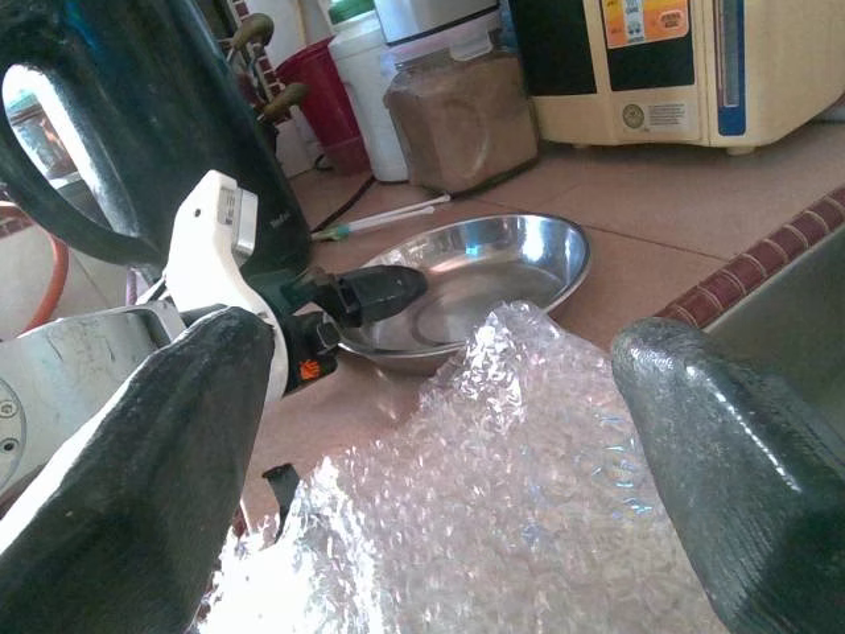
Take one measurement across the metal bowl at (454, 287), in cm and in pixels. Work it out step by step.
True size ≈ 16.0 cm
Edges: (343, 347), (575, 223)
Size in the image = √((575 − 343)² + (347 − 223)²) = 263 px
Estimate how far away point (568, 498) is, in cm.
13.5
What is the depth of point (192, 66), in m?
0.404
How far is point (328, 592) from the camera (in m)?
0.148
